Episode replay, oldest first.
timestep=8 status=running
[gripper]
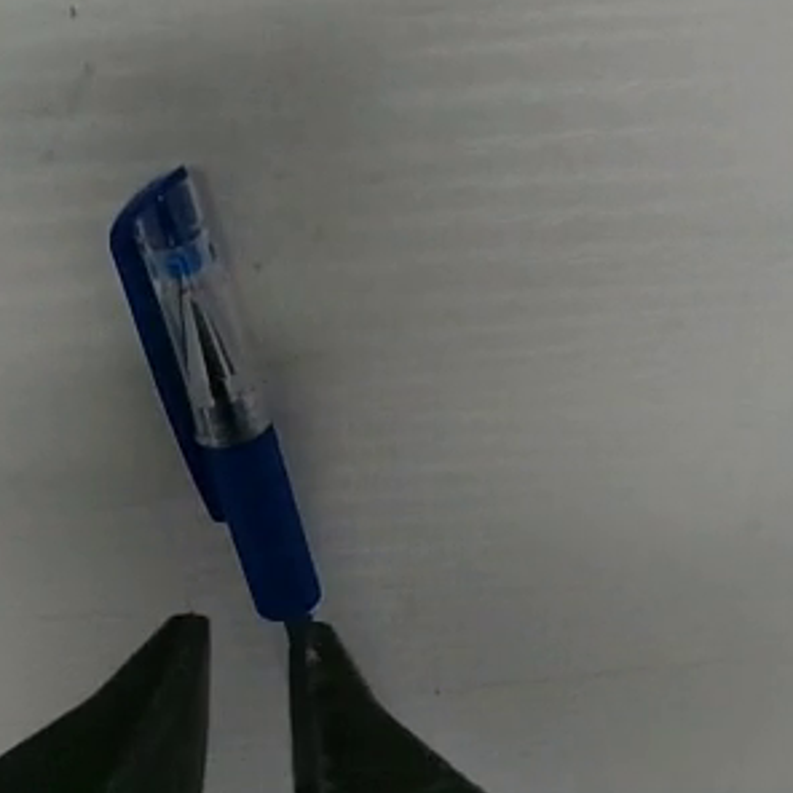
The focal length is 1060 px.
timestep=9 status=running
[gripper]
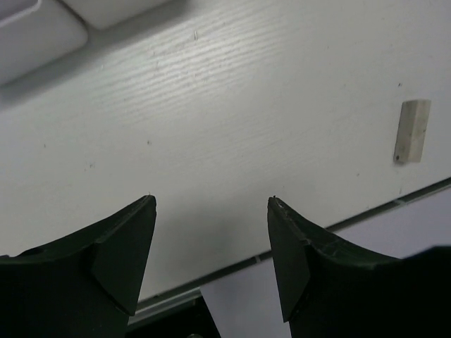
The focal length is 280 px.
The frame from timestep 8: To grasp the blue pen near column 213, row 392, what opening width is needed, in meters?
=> 0.014 metres
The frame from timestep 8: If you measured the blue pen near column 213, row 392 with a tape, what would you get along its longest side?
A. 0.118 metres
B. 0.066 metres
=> B
